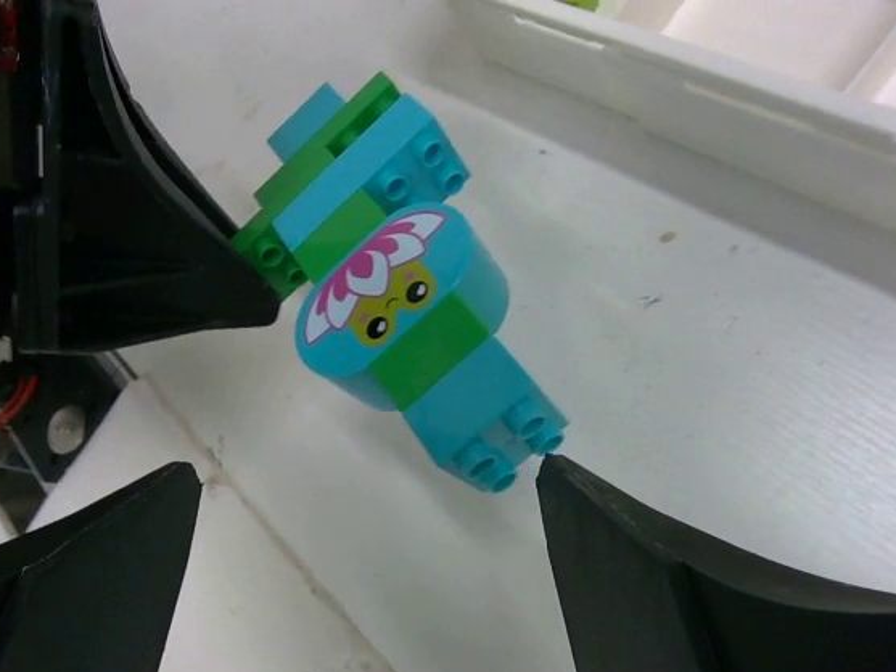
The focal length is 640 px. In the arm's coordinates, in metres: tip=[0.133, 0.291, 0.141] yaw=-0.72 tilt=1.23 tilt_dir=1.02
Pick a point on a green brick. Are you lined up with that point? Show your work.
Green brick: at (448, 333)
Going straight down, the gripper lands at: (510, 524)
Error right in the picture: about 0.016 m (as if seen from straight overhead; perspective puts the point's pixel left of the landing spot)
Error up in the picture: about 0.038 m
Picture right, in the arm's axes = (cos(yaw), sin(yaw)) = (cos(-0.72), sin(-0.72)) = (0.752, -0.659)
Picture up, in the arm's axes = (-sin(yaw), cos(yaw)) = (0.659, 0.752)
Move = error right * picture right + error up * picture up = 0.016 * (0.752, -0.659) + 0.038 * (0.659, 0.752) = (0.037, 0.018) m
Target = tip + move = (0.133, 0.291) + (0.037, 0.018) = (0.170, 0.309) m
Distance to move = sqrt(0.037^2 + 0.018^2) = 0.041 m
Lined up (within 0.02 m)? 0.041 >= 0.02, so no
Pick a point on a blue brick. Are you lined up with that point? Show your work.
Blue brick: at (324, 103)
Going straight down, the gripper lands at: (510, 524)
Error right in the picture: about -0.032 m
Error up in the picture: about 0.143 m
Picture right, in the arm's axes = (cos(yaw), sin(yaw)) = (cos(-0.72), sin(-0.72)) = (0.752, -0.659)
Picture up, in the arm's axes = (-sin(yaw), cos(yaw)) = (0.659, 0.752)
Move = error right * picture right + error up * picture up = -0.032 * (0.752, -0.659) + 0.143 * (0.659, 0.752) = (0.070, 0.129) m
Target = tip + move = (0.133, 0.291) + (0.070, 0.129) = (0.203, 0.420) m
Distance to move = sqrt(0.070^2 + 0.129^2) = 0.147 m
Lined up (within 0.02 m)? 0.147 >= 0.02, so no
